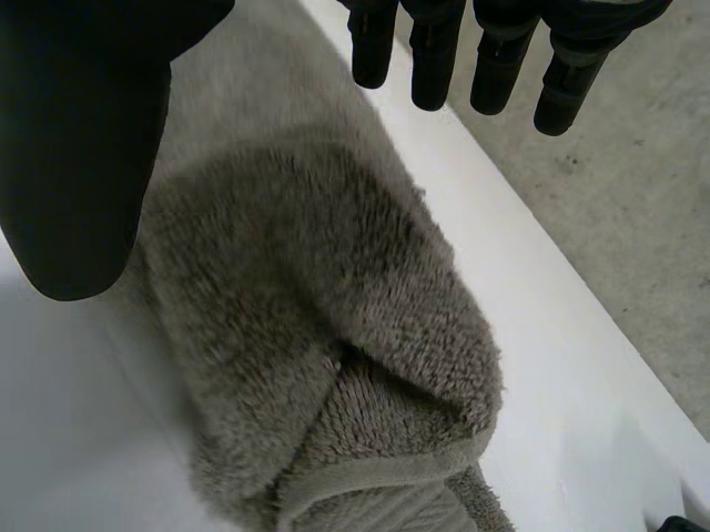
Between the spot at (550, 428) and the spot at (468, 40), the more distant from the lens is the spot at (468, 40).
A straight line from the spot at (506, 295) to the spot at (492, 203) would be 16.3 cm long.
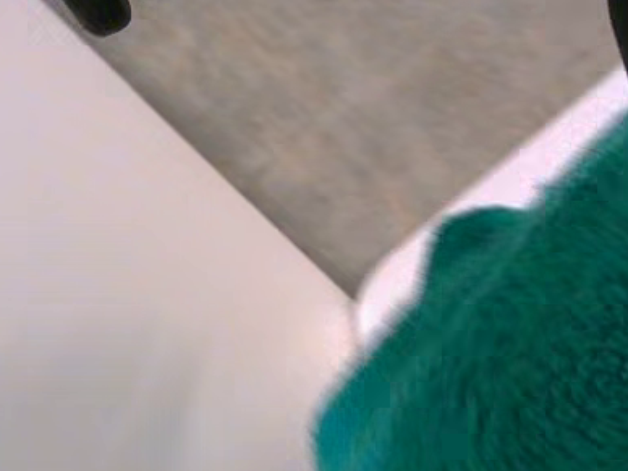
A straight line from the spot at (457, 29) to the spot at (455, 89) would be 5.0 cm long.
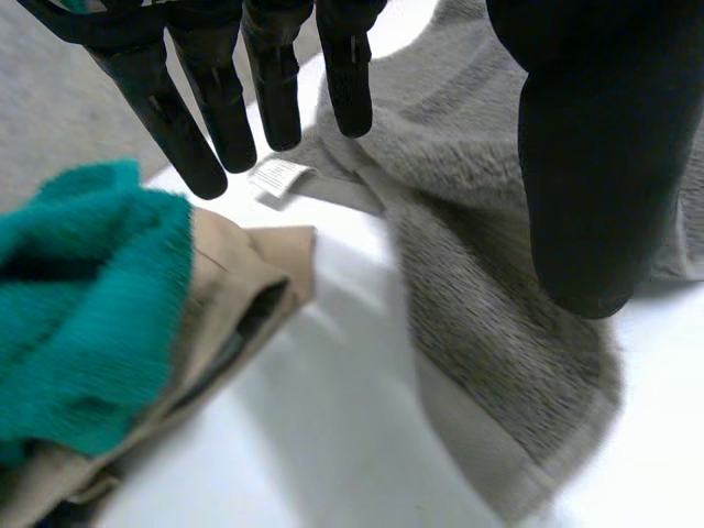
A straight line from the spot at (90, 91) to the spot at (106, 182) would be 30.7 cm long.
